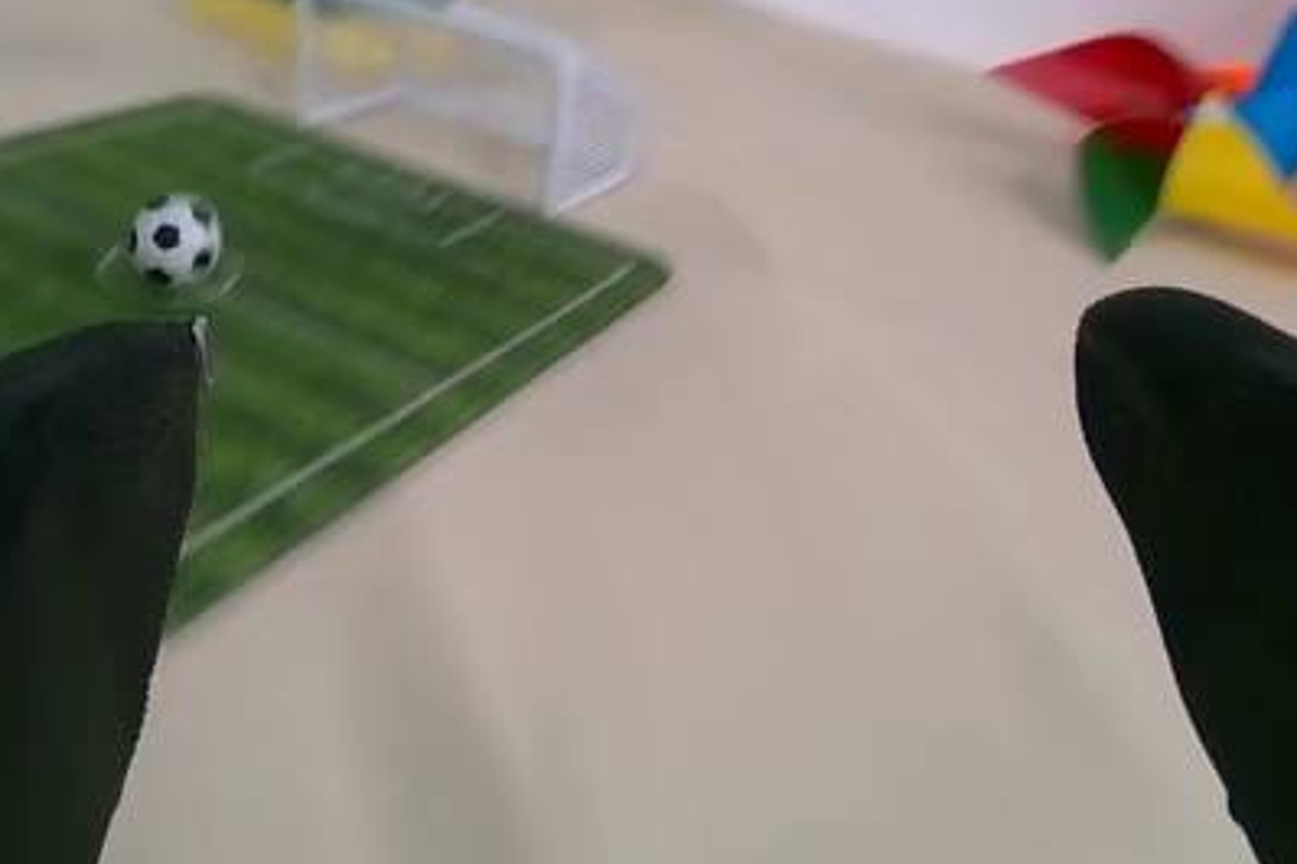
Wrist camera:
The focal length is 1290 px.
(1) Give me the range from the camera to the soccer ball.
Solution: 0.336 metres
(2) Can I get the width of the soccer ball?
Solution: 0.024 metres
